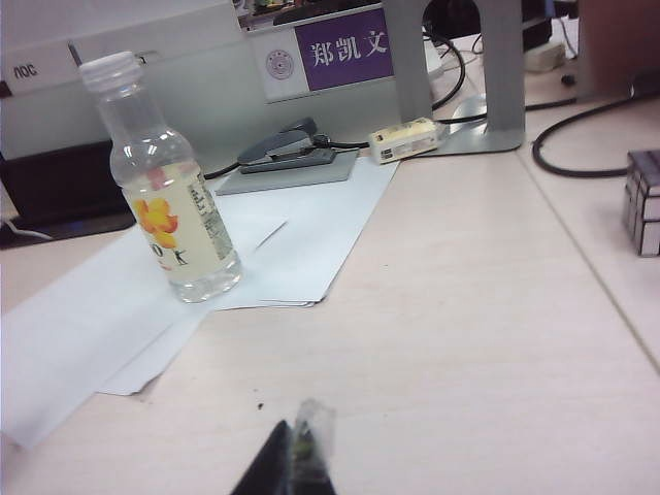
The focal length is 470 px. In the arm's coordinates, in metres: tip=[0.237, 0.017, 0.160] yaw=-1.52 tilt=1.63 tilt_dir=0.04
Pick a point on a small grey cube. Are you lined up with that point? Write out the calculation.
Small grey cube: at (645, 201)
Spot straight below the gripper: below the picture
Offset right in the picture ~ 0.192 m
Offset up in the picture ~ 0.228 m
Picture right, in the arm's axes = (cos(yaw), sin(yaw)) = (cos(-1.52), sin(-1.52)) = (0.051, -0.999)
Picture up, in the arm's axes = (-sin(yaw), cos(yaw)) = (0.999, 0.051)
Move = offset right * picture right + offset up * picture up = 0.192 * (0.051, -0.999) + 0.228 * (0.999, 0.051) = (0.238, -0.180) m
Target = tip + move = (0.237, 0.017) + (0.238, -0.180) = (0.475, -0.163) m
Length of the move = sqrt(0.238**2 + (-0.180)**2) = 0.298 m
Lined up (within 0.02 m)? 0.298 >= 0.02, so no
